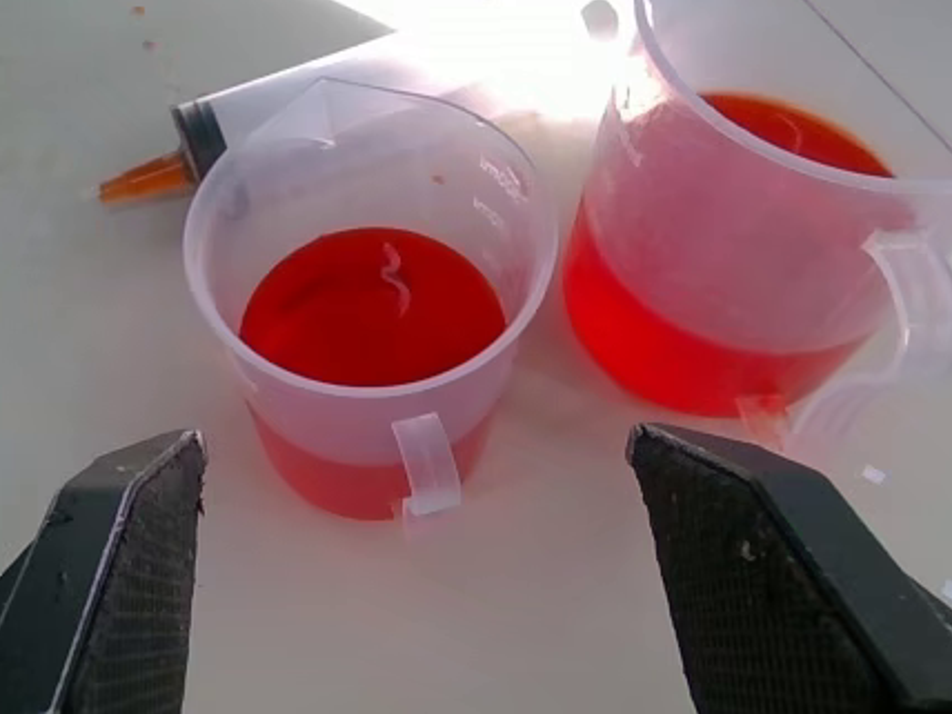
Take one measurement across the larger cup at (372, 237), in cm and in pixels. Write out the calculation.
Physical size ≈ 10.1 cm
Edges: (278, 471), (429, 97)
Apparent size = √((429 − 278)² + (471 − 97)²) = 403 px
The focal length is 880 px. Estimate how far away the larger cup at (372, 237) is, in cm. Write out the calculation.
Distance from the camera = focal length × physical size ÷ apparent size = 880 × 10.1 ÷ 403 = 22.1 cm
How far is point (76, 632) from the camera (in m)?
0.062
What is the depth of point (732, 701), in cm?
7.7
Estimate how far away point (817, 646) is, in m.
0.064
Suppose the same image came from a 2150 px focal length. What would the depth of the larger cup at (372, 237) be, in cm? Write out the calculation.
Distance from the camera = focal length × physical size ÷ apparent size = 2150 × 10.1 ÷ 403 = 53.9 cm
